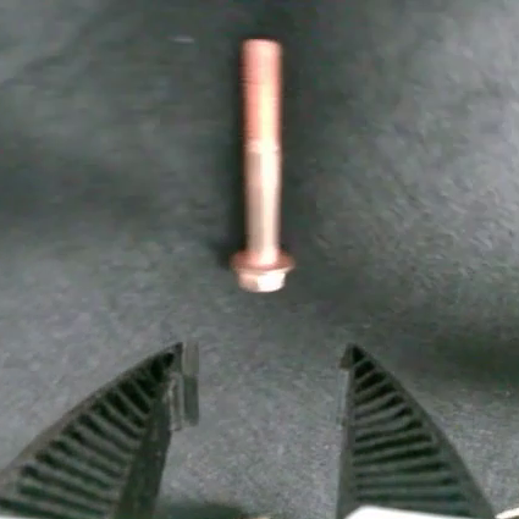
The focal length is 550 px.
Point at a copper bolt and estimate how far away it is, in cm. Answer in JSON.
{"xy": [263, 165], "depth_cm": 15.9}
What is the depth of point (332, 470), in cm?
23.6
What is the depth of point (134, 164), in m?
0.168
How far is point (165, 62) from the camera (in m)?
0.153
